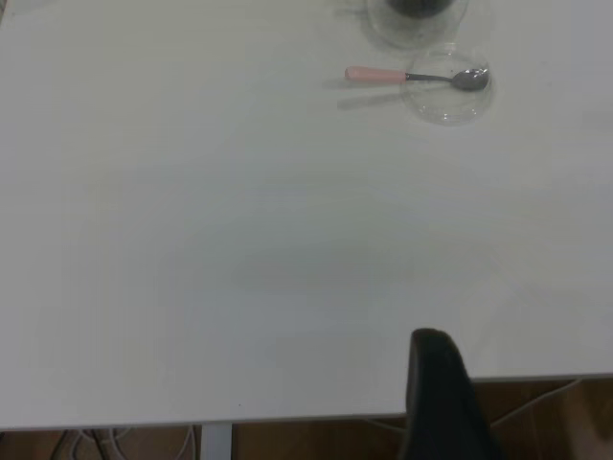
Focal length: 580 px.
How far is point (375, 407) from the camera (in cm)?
44.5
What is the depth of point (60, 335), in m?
0.47
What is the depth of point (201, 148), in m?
0.55
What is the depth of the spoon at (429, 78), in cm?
56.4
